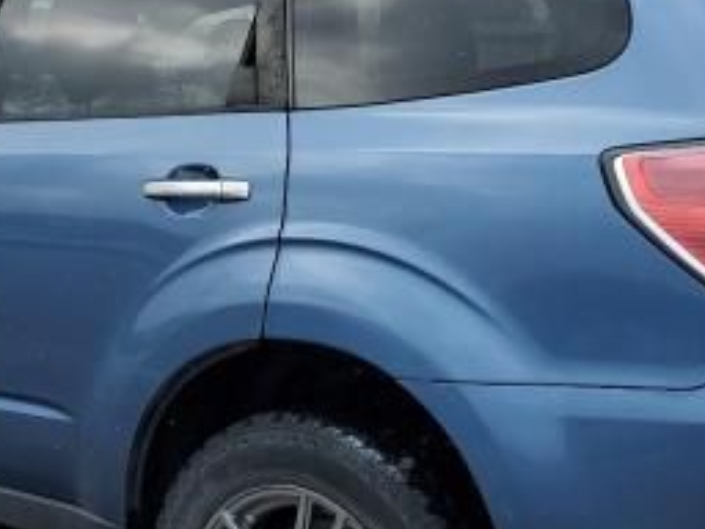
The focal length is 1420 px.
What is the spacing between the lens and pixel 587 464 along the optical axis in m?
2.29

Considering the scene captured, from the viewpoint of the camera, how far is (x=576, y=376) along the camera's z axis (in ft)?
7.56

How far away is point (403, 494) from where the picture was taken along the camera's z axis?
96.8 inches

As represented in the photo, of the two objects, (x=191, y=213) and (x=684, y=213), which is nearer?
(x=684, y=213)

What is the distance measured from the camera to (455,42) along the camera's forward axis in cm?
261

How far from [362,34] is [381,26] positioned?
0.04 meters

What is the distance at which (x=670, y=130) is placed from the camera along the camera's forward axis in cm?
230

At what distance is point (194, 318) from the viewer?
269 cm

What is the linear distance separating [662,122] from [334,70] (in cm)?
68

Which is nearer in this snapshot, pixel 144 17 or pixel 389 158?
pixel 389 158

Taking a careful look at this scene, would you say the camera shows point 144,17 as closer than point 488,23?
No

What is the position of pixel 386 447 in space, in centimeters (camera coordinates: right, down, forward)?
(6, 33, 253)

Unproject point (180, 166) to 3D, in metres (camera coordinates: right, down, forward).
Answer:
(-0.34, -0.19, 2.79)

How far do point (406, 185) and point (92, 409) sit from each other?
870 millimetres

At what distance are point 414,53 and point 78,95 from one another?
86 centimetres

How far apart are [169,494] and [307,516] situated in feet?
1.13

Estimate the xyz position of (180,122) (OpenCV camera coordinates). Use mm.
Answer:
(-349, -288, 2859)

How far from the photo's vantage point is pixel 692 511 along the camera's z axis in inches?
87.8

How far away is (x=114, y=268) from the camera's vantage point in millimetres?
2848

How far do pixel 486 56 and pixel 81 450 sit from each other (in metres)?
1.18

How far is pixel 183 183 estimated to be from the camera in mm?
2767
